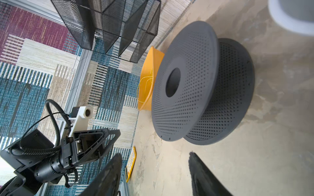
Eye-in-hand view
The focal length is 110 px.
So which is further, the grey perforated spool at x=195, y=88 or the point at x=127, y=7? The point at x=127, y=7 is more distant.
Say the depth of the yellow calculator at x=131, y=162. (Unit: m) It's about 0.558 m away.
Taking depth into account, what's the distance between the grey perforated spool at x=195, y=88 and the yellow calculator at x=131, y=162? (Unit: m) Just about 0.555 m.
